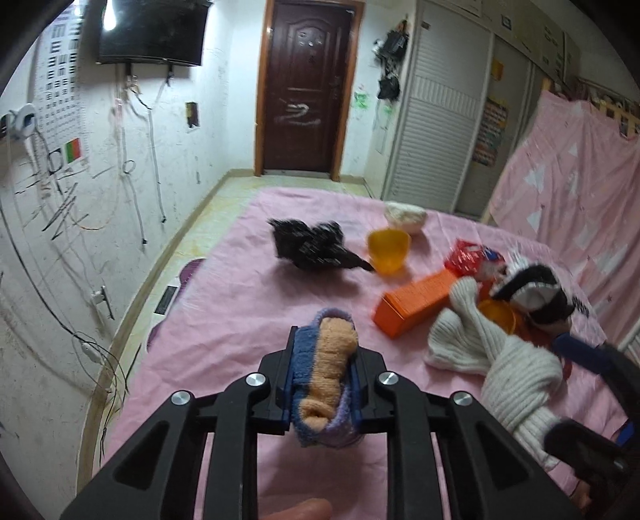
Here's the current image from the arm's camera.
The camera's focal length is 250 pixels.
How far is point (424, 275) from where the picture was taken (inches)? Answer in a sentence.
Its depth is about 9.0 inches.

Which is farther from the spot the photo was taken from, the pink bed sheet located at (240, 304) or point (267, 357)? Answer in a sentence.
The more distant is the pink bed sheet located at (240, 304).

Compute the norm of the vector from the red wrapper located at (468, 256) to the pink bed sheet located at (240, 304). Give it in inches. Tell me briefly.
Roughly 7.6 inches.

